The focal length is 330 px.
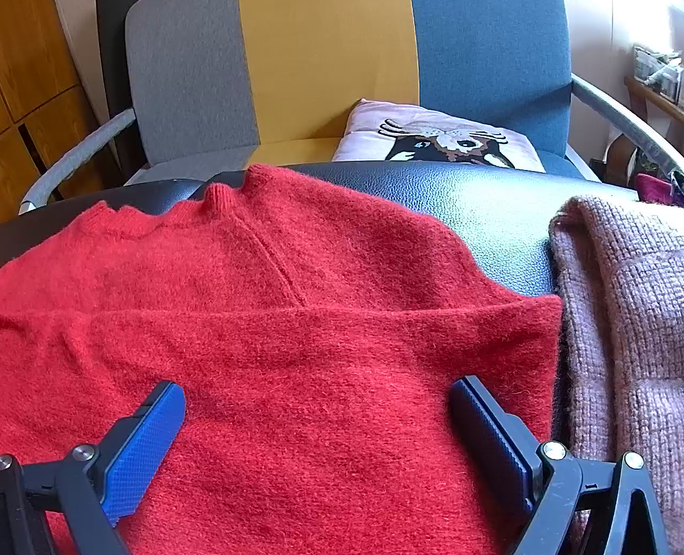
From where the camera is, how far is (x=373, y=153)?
52.1 cm

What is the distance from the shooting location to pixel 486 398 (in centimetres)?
8.8

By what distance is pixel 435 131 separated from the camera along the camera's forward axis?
0.556 m

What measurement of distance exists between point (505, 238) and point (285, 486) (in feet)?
0.520

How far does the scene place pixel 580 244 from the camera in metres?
0.138

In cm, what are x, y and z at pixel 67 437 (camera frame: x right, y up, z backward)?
(-10.6, -6.3, -8.4)

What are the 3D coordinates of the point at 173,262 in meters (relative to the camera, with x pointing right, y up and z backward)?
(-0.086, 0.008, -0.154)

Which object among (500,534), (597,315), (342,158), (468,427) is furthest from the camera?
(342,158)

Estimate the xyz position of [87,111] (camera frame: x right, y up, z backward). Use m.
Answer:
(-1.071, 0.733, -0.973)

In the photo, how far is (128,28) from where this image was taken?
1.872ft

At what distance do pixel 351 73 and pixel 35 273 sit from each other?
0.676 metres

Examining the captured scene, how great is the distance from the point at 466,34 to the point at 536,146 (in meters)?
0.295

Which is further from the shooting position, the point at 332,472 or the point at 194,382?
the point at 194,382

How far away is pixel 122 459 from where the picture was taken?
0.059 metres

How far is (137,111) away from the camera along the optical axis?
0.720m

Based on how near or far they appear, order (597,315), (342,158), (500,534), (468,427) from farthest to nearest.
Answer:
(342,158)
(597,315)
(468,427)
(500,534)

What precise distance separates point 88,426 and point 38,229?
328 millimetres

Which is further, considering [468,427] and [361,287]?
[361,287]

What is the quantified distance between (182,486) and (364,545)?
2.27 inches

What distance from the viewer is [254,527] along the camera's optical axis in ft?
0.236

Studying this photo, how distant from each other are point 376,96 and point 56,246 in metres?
0.659

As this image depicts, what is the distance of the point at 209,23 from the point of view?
1.863 ft

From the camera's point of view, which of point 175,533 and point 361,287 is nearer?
point 175,533
